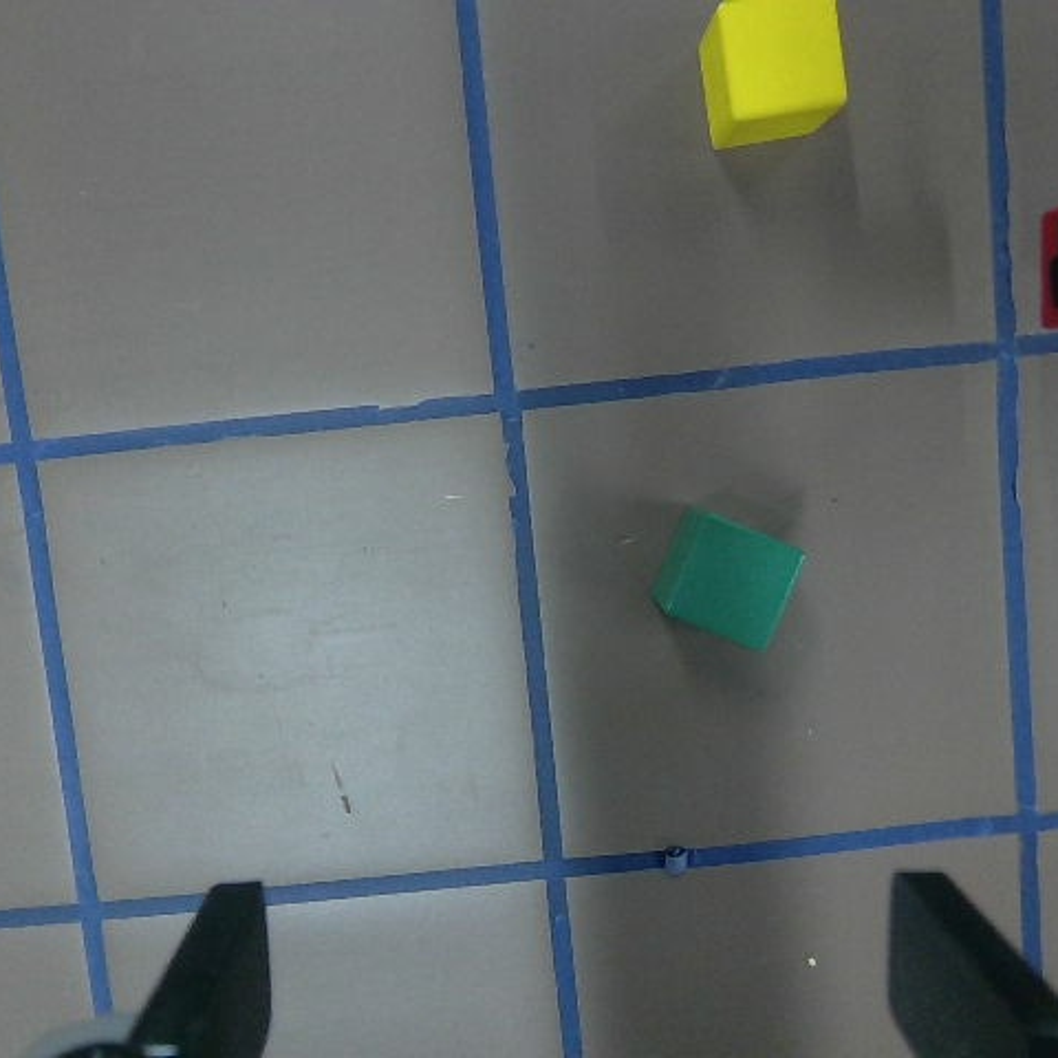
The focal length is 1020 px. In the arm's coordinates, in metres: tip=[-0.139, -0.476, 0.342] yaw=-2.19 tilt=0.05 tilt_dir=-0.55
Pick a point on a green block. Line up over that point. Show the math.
Green block: at (728, 578)
Spot straight below the gripper: (524, 606)
Offset right in the image ≈ 0.089 m
Offset up in the image ≈ 0.018 m
Image right, in the arm's axes = (cos(yaw), sin(yaw)) = (cos(-2.19), sin(-2.19)) = (-0.580, -0.814)
Image up, in the arm's axes = (-sin(yaw), cos(yaw)) = (0.814, -0.580)
Move = offset right · image right + offset up · image up = 0.089 · (-0.580, -0.814) + 0.018 · (0.814, -0.580) = (-0.037, -0.083) m
Target = tip + move = (-0.139, -0.476) + (-0.037, -0.083) = (-0.176, -0.559) m
Length of the move = √((-0.037)² + (-0.083)²) = 0.091 m
Lined up already (within 0.02 m)? 0.091 ≥ 0.02, so no
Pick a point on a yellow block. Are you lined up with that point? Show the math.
Yellow block: at (772, 54)
Spot straight below the gripper: (524, 606)
Offset right in the image ≈ 0.107 m
Offset up in the image ≈ 0.241 m
Image right, in the arm's axes = (cos(yaw), sin(yaw)) = (cos(-2.19), sin(-2.19)) = (-0.580, -0.814)
Image up, in the arm's axes = (-sin(yaw), cos(yaw)) = (0.814, -0.580)
Move = offset right · image right + offset up · image up = 0.107 · (-0.580, -0.814) + 0.241 · (0.814, -0.580) = (0.134, -0.227) m
Target = tip + move = (-0.139, -0.476) + (0.134, -0.227) = (-0.005, -0.703) m
Length of the move = √(0.134² + (-0.227)²) = 0.264 m
Lined up (within 0.02 m)? 0.264 ≥ 0.02, so no
